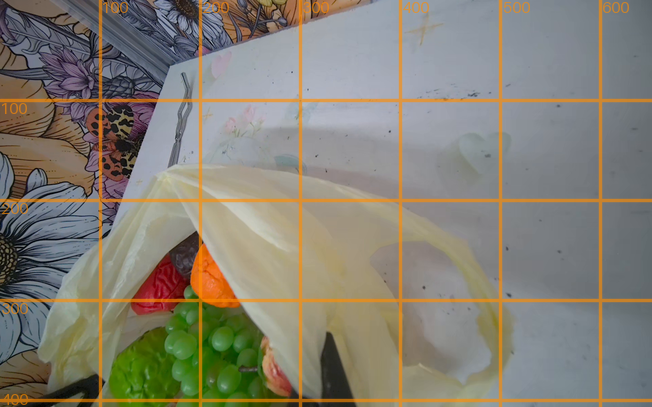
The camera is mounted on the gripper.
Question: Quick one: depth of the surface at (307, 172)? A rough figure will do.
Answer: 26 centimeters

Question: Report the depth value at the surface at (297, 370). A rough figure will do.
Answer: 7 centimeters

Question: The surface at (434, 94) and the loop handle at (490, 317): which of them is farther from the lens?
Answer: the surface at (434, 94)

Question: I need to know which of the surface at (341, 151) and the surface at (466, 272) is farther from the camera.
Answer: the surface at (341, 151)

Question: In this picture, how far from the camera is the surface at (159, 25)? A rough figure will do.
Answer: 44 centimeters

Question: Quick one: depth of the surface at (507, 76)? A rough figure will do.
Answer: 18 centimeters

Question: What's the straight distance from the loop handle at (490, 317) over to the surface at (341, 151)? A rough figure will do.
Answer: 18 centimeters

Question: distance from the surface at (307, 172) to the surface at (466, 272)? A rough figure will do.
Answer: 17 centimeters

